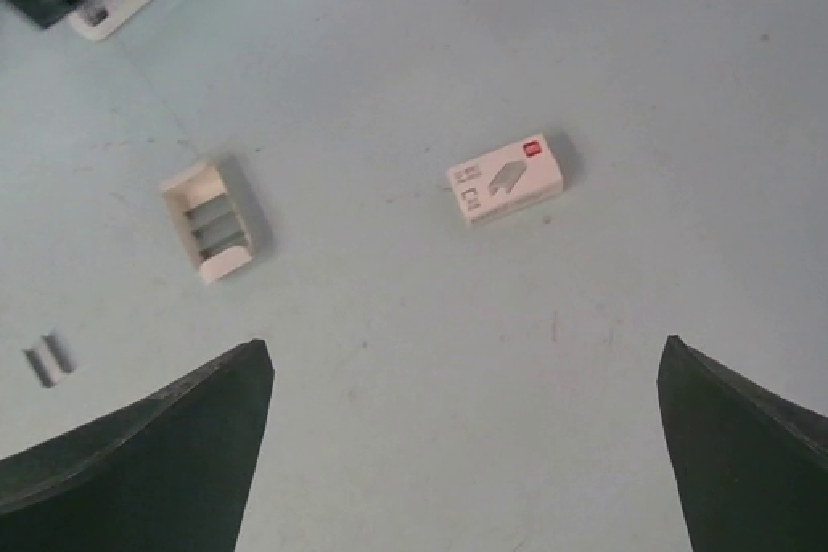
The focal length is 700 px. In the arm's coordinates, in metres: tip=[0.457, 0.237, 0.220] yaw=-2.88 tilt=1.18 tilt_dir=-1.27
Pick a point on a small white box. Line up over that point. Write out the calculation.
Small white box: at (507, 179)
Spot straight below the gripper: (496, 430)
Gap right in the image ≈ 0.007 m
Gap up in the image ≈ 0.124 m
Image right, in the arm's axes = (cos(yaw), sin(yaw)) = (cos(-2.88), sin(-2.88)) = (-0.966, -0.259)
Image up, in the arm's axes = (-sin(yaw), cos(yaw)) = (0.259, -0.966)
Move = gap right × image right + gap up × image up = 0.007 × (-0.966, -0.259) + 0.124 × (0.259, -0.966) = (0.025, -0.122) m
Target = tip + move = (0.457, 0.237) + (0.025, -0.122) = (0.482, 0.115) m
Distance to move = √(0.025² + (-0.122)²) = 0.125 m
Already lined up (within 0.02 m)? 0.125 ≥ 0.02, so no
